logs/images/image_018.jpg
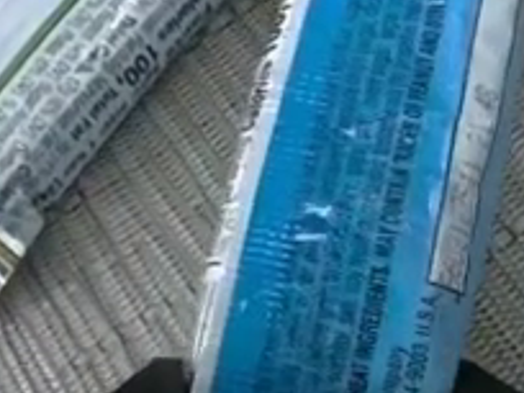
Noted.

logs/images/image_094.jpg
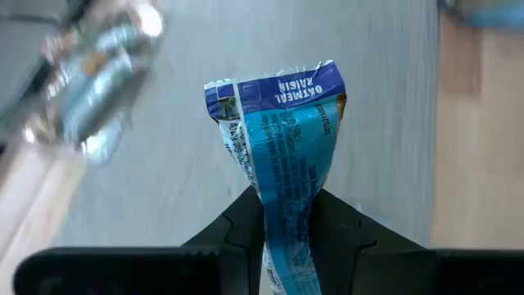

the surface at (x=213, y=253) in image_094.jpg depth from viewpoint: 3.5 cm
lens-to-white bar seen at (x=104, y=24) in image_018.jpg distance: 12.8 cm
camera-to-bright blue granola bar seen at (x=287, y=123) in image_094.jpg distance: 7.5 cm
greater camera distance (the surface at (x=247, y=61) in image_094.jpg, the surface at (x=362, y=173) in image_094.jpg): The surface at (x=247, y=61) in image_094.jpg
